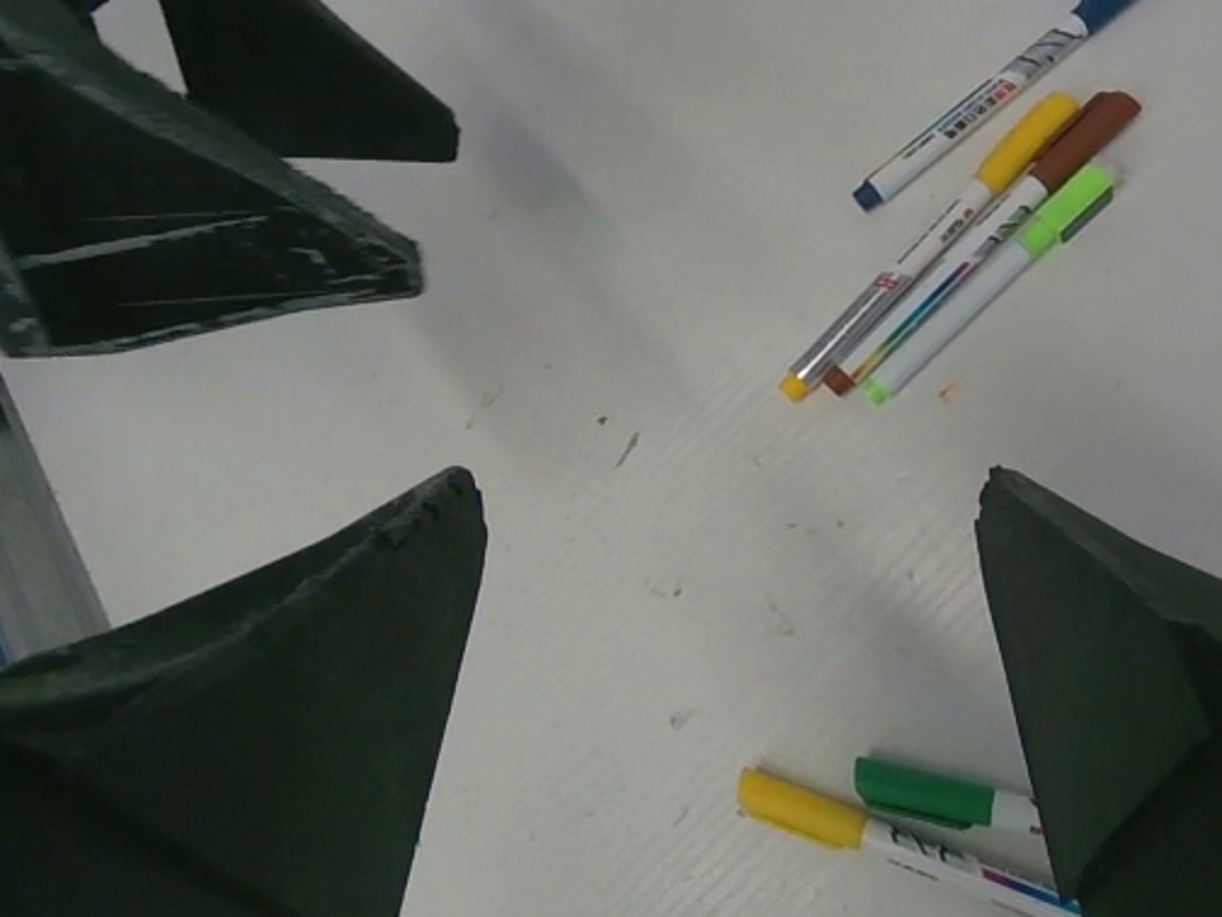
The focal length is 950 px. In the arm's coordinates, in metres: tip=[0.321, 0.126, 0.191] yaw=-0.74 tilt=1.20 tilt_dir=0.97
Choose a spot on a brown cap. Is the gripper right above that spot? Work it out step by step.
Brown cap: at (1106, 115)
Going straight down, the gripper lands at: (914, 582)
Offset right in the picture ≈ 0.075 m
Offset up in the picture ≈ 0.151 m
Picture right, in the arm's axes = (cos(yaw), sin(yaw)) = (cos(-0.74), sin(-0.74)) = (0.738, -0.674)
Picture up, in the arm's axes = (-sin(yaw), cos(yaw)) = (0.674, 0.738)
Move = offset right × picture right + offset up × picture up = 0.075 × (0.738, -0.674) + 0.151 × (0.674, 0.738) = (0.157, 0.061) m
Goal = tip + move = (0.321, 0.126) + (0.157, 0.061) = (0.478, 0.187) m
Distance to move = √(0.157² + 0.061²) = 0.168 m
Lined up (within 0.02 m)? 0.168 ≥ 0.02, so no
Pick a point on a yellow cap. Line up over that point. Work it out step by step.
Yellow cap: at (794, 809)
Going straight down, the gripper lands at: (914, 582)
Offset right in the picture ≈ -0.039 m
Offset up in the picture ≈ -0.068 m
Picture right, in the arm's axes = (cos(yaw), sin(yaw)) = (cos(-0.74), sin(-0.74)) = (0.738, -0.674)
Picture up, in the arm's axes = (-sin(yaw), cos(yaw)) = (0.674, 0.738)
Move = offset right × picture right + offset up × picture up = -0.039 × (0.738, -0.674) + (-0.068) × (0.674, 0.738) = (-0.075, -0.024) m
Goal = tip + move = (0.321, 0.126) + (-0.075, -0.024) = (0.246, 0.102) m
Distance to move = √((-0.075)² + (-0.024)²) = 0.079 m
Lined up before the move (within 0.02 m)? 0.079 ≥ 0.02, so no
